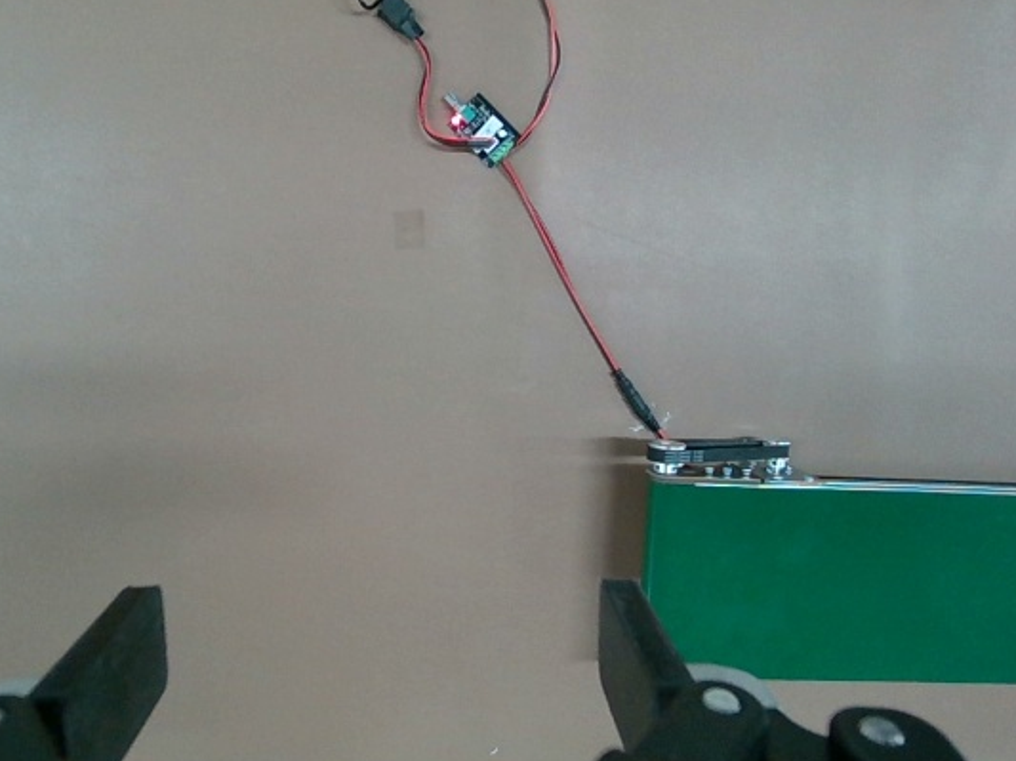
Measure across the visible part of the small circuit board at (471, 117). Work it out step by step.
Physical size ~ 6.6 cm
Opposite edges: (448, 94), (507, 154)
Apparent size = sqrt((507 - 448)**2 + (154 - 94)**2) = 84 px
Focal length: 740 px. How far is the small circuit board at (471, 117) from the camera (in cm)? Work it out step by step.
Distance from the camera = focal length * physical size / apparent size = 740 * 6.6 / 84 = 58.1 cm
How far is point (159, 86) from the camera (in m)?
0.56
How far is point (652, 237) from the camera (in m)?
0.59
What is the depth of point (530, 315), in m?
0.59
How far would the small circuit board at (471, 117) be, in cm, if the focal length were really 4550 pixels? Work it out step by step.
Distance from the camera = focal length * physical size / apparent size = 4550 * 6.6 / 84 = 357.5 cm
